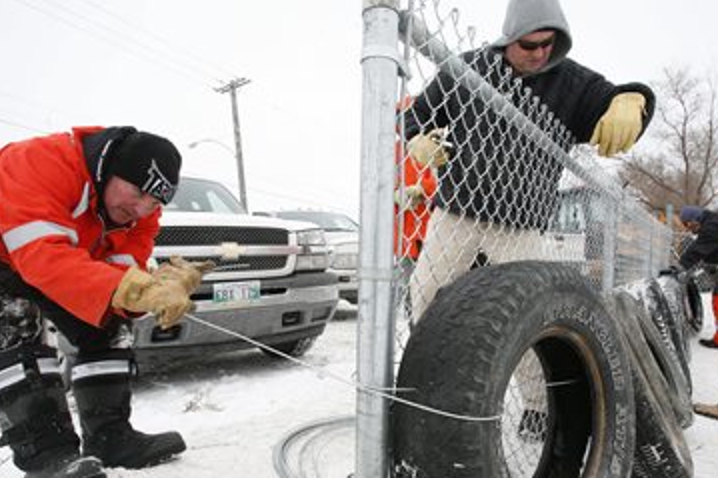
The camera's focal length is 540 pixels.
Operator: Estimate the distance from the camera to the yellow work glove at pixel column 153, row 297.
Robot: 144cm.
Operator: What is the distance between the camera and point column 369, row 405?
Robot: 117cm.
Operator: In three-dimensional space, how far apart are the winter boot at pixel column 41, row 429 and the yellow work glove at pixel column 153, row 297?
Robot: 59cm.
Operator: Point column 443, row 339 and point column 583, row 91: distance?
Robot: 135cm.
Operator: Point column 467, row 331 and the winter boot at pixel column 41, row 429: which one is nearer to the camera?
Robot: Point column 467, row 331.
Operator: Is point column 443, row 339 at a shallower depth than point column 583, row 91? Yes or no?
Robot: Yes.
